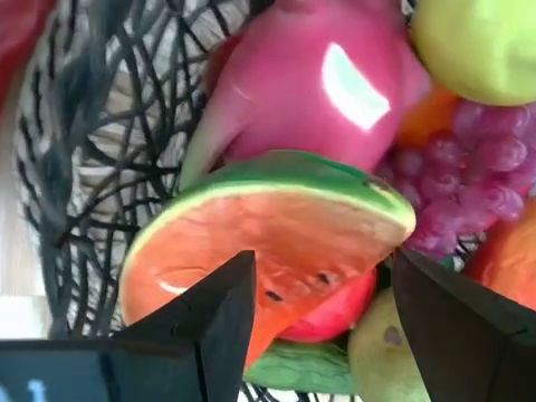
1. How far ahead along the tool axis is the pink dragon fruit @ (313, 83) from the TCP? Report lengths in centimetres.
4.6 centimetres along the approach axis.
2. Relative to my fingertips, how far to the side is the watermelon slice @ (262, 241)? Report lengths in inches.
Approximately 0.7 inches left.
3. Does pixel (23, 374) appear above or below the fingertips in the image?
In the image, pixel (23, 374) is below the fingertips.
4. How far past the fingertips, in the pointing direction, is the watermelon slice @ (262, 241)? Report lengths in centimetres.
That'd be 1.0 centimetres.
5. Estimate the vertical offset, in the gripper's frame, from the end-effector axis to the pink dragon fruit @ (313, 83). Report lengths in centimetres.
Go 5.0 centimetres up.
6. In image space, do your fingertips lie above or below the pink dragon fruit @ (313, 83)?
In the picture, the fingertips are below the pink dragon fruit @ (313, 83).
